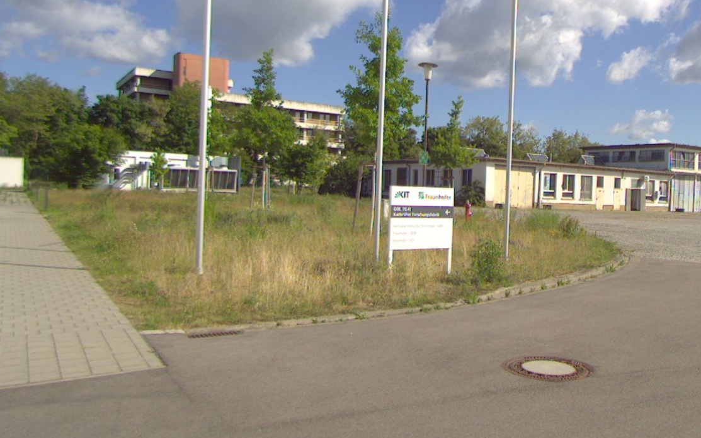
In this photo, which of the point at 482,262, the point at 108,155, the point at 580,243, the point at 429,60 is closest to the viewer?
the point at 482,262

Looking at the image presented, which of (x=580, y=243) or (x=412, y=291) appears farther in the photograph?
(x=580, y=243)

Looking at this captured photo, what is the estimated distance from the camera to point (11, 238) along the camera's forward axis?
1449 cm

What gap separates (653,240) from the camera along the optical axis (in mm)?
20153

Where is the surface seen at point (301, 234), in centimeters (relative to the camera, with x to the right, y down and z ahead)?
(-101, 31, 1371)

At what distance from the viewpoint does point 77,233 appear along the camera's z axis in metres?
15.5

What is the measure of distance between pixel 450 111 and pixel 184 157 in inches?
1553

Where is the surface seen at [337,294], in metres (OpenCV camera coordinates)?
(-0.15, 0.95, 8.38)

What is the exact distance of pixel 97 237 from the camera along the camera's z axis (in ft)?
44.3

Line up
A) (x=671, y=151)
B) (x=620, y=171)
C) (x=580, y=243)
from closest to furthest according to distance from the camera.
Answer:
(x=580, y=243) < (x=620, y=171) < (x=671, y=151)

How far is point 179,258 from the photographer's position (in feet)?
35.9

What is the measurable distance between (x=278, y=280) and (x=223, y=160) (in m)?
56.9

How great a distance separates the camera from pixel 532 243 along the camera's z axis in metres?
15.1

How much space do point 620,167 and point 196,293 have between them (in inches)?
2378

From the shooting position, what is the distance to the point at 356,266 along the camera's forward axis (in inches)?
371

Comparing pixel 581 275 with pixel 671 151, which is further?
pixel 671 151

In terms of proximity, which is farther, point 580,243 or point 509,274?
point 580,243

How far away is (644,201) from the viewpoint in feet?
205

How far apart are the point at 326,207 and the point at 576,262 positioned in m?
7.83

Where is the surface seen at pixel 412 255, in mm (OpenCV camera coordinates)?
(1218, 672, 12059)

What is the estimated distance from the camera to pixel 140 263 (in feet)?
35.0

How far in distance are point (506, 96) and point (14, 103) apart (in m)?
79.2

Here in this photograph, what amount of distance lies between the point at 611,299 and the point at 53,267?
27.3 ft
